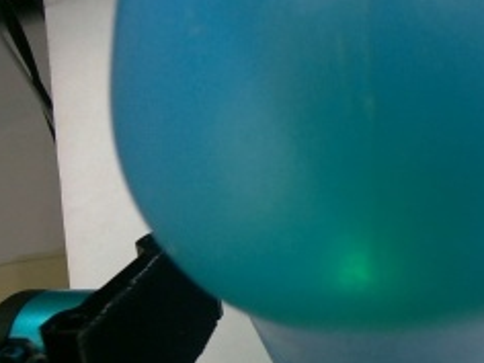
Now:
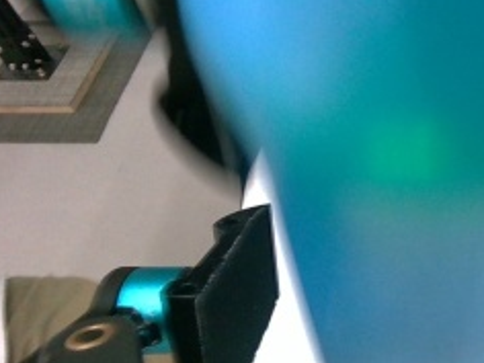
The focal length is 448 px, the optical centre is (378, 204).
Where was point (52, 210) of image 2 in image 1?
out of view
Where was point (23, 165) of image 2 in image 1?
out of view
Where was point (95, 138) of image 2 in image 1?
out of view
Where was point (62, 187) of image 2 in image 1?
out of view
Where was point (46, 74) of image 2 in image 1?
out of view
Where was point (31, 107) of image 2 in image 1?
out of view
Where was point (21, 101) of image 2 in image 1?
out of view
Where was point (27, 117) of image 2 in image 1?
out of view
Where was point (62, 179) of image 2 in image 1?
out of view
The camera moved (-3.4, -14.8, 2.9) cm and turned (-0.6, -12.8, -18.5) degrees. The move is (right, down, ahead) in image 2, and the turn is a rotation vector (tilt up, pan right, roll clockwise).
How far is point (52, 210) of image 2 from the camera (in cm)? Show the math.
Match in image 1: out of view, so can't triangulate
Estimated depth ~ 117.0 cm
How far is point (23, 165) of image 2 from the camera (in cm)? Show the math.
Match in image 1: out of view, so can't triangulate
Estimated depth ~ 126.9 cm
